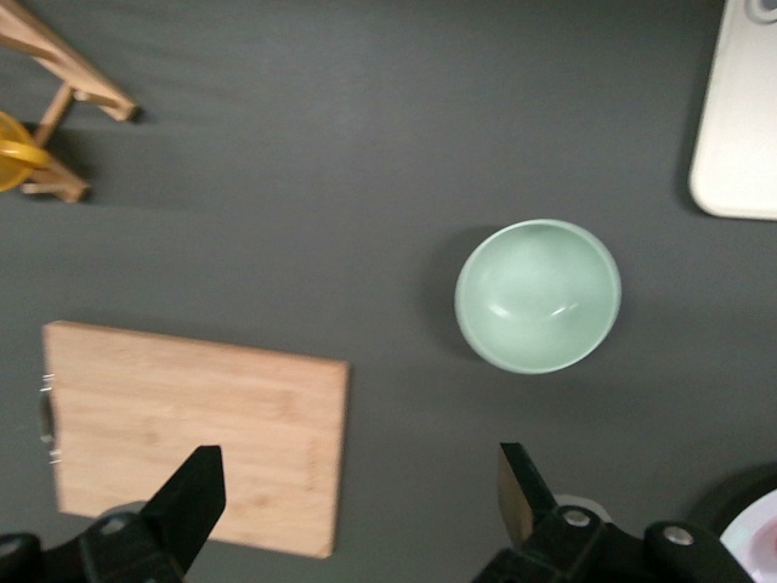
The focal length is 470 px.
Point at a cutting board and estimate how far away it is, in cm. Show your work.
Position in the image: (139, 397)
Opposite edges: (54, 420), (340, 460)
Size in pixels = sqrt((340 - 54)^2 + (460 - 420)^2) = 289 px
Actual size ≈ 33.5 cm
Depth = focal length * actual size / size in pixels = 470 * 33.5 / 289 = 54.5 cm
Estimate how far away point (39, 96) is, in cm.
46.1
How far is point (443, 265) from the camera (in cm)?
46.0
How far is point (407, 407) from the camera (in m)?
0.498
